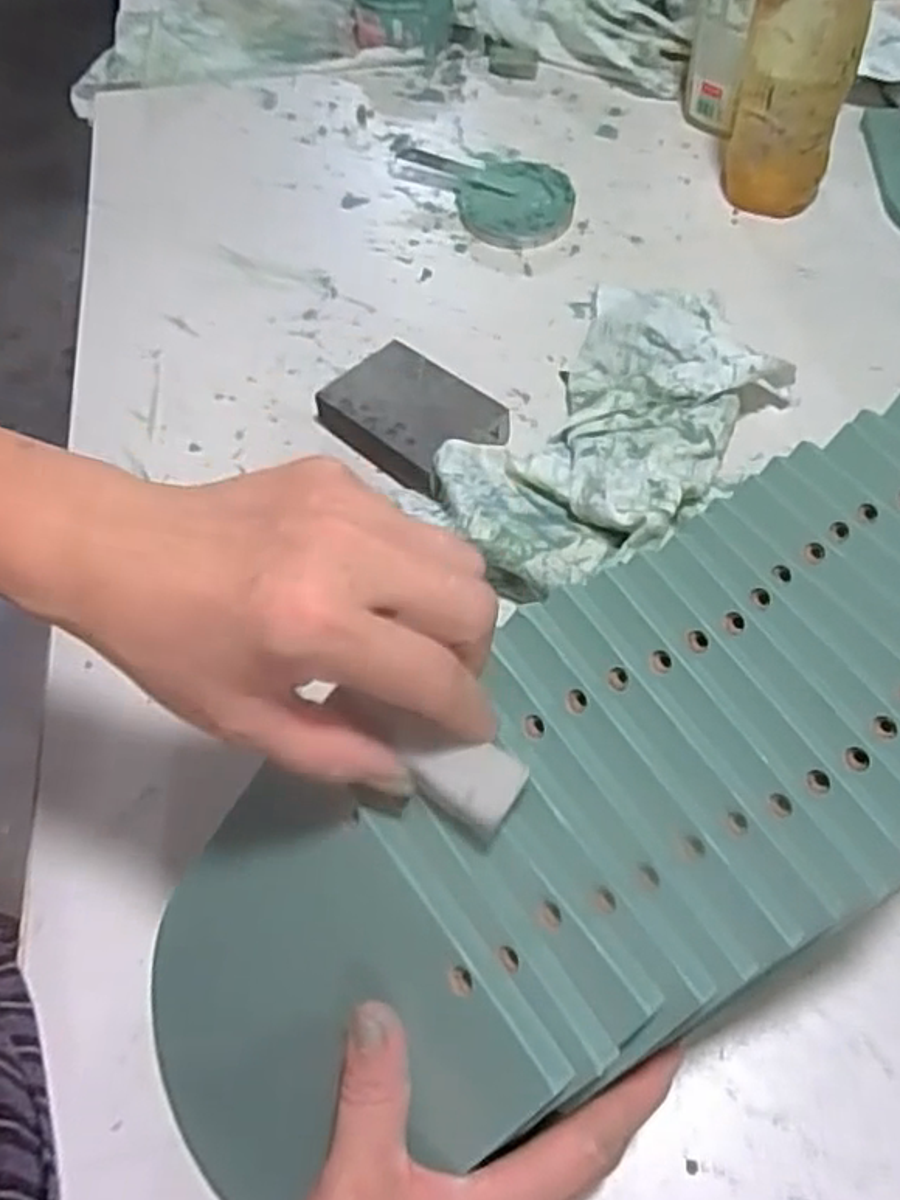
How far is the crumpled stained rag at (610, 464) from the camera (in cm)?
53.6
